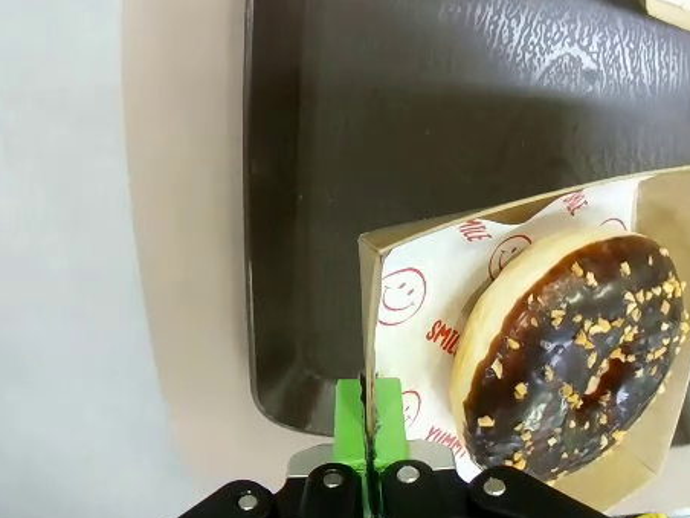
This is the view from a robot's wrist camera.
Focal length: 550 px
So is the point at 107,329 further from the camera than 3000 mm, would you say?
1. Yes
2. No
2. No
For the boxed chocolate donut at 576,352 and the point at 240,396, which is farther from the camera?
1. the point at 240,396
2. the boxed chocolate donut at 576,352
1. the point at 240,396
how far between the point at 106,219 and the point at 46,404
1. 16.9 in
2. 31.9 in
2. 31.9 in
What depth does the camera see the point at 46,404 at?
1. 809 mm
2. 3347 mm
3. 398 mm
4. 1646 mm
4. 1646 mm
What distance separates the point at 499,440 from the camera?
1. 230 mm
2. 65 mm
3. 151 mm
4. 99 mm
3. 151 mm
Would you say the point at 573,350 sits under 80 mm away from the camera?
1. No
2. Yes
1. No
